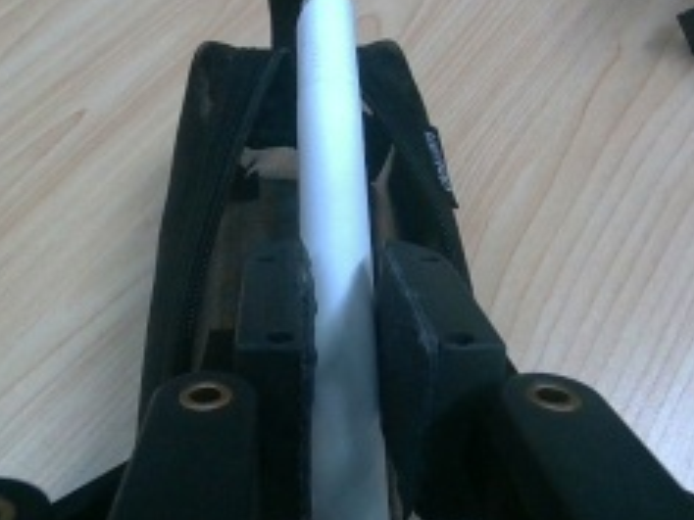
Looking at this photo, what's the depth of the black case at [195, 189], in metres? Roughly is fine.
0.15

Tell which is farther away: the white pen at [336, 189] or the surface at [180, 157].
surface at [180, 157]

Which has more distance from the camera: the surface at [363, 13] or the surface at [398, 450]?
surface at [363, 13]

